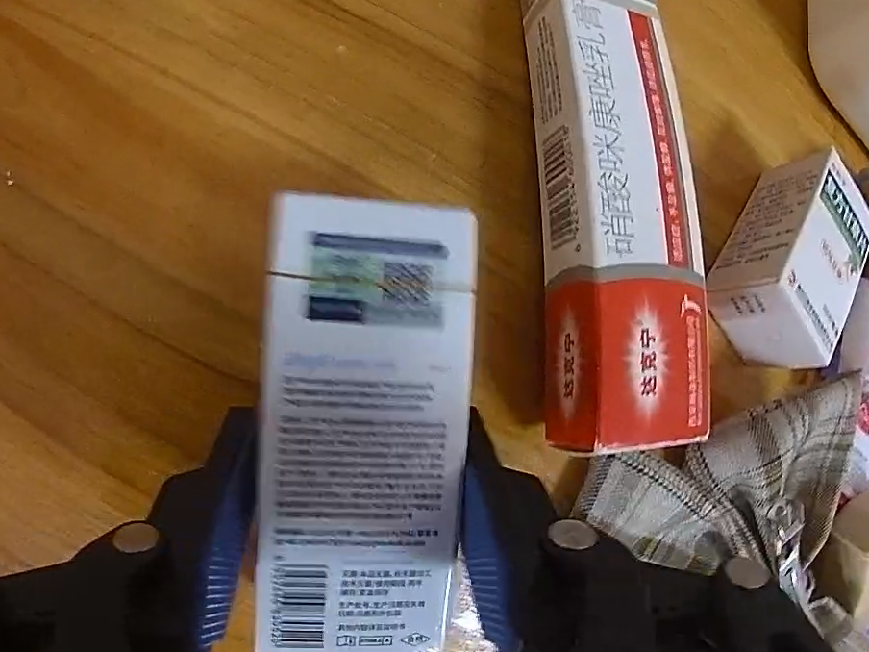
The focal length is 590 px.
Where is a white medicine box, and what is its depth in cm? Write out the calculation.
Position in the image: (362, 391)
Edges: (257, 424), (468, 437)
Span in the image = sqrt((468 - 257)**2 + (437 - 424)**2) = 211 px
Actual span ~ 4.0 cm
Distance from the camera = focal length * actual span / span in the image = 590 * 4.0 / 211 = 11.2 cm
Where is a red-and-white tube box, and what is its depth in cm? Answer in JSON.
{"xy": [617, 199], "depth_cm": 13.0}
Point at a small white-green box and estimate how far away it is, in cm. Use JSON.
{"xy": [790, 262], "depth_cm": 13.9}
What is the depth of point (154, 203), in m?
0.13
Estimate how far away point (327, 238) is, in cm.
11.0
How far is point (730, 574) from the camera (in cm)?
6.5
